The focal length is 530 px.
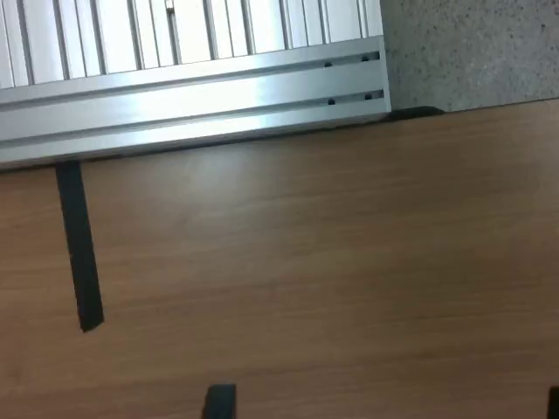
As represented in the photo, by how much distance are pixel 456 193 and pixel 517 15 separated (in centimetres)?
87.4

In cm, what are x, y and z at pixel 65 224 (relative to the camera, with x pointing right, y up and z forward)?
(-20.0, -1.3, 50.5)

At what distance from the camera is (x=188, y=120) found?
466 millimetres

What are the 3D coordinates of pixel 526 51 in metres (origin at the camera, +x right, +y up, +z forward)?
(0.539, 0.349, 1.176)

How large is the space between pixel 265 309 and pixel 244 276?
0.121 ft

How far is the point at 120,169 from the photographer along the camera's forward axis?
0.50 meters

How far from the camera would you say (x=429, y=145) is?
0.49 meters

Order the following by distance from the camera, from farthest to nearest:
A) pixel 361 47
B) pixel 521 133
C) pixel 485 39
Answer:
pixel 485 39 > pixel 521 133 > pixel 361 47

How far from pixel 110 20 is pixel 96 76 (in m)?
0.06

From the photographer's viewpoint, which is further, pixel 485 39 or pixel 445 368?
pixel 485 39

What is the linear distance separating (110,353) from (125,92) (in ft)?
0.80

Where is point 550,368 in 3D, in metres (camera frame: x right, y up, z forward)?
(0.248, -0.144, 0.492)

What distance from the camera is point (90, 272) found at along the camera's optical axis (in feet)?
1.66

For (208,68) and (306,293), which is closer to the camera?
(208,68)

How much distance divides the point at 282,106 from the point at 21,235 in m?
0.27

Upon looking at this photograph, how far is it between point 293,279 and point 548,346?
23.9 cm

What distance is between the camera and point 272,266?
1.634 ft

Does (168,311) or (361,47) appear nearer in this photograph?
(361,47)

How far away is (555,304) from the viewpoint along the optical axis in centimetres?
48.8

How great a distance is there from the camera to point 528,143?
18.97 inches

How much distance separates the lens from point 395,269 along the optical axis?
49.3cm

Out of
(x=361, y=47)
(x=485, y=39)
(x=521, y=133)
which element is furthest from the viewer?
(x=485, y=39)

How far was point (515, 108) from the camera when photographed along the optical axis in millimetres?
480
